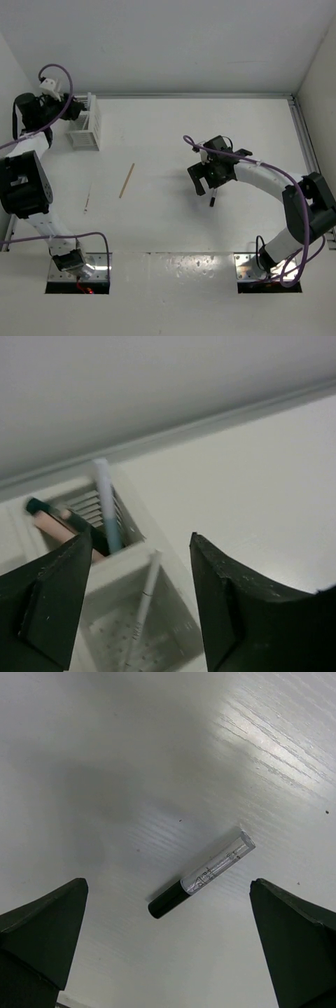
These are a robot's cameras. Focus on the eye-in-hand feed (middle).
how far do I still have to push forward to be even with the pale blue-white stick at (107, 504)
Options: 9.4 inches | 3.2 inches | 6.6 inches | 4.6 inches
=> 3.2 inches
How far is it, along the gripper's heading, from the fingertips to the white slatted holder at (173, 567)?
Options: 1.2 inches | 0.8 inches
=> 0.8 inches
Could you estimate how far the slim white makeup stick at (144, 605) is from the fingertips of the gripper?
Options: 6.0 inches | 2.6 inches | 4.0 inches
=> 4.0 inches
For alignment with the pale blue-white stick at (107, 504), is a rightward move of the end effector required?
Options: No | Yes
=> No
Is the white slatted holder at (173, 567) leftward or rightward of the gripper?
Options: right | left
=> right
